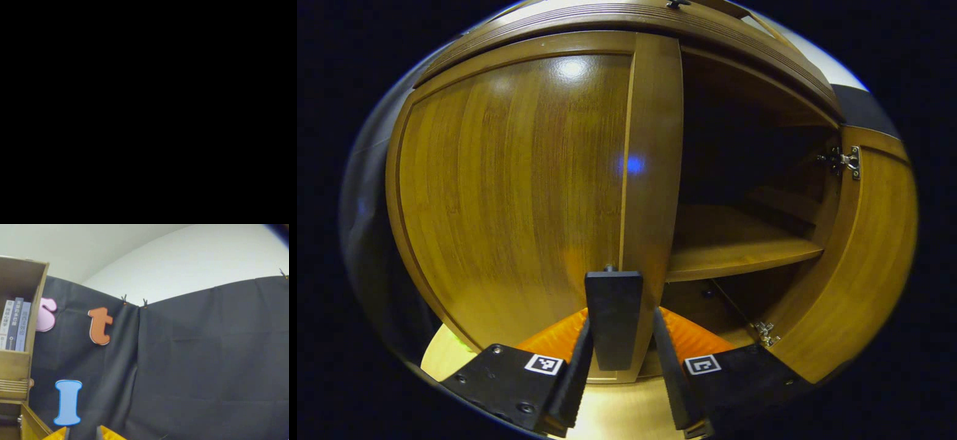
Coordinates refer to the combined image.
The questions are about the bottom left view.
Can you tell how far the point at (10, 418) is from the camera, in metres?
I'd estimate 0.482 metres.
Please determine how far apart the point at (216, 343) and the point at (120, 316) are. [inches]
26.2 inches
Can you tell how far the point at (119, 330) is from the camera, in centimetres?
The camera is 110.4 centimetres from the point at (119, 330).
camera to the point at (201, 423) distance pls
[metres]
Roughly 0.665 metres from the viewpoint.
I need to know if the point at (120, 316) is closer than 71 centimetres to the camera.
nope
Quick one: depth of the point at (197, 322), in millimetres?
Roughly 953 millimetres.
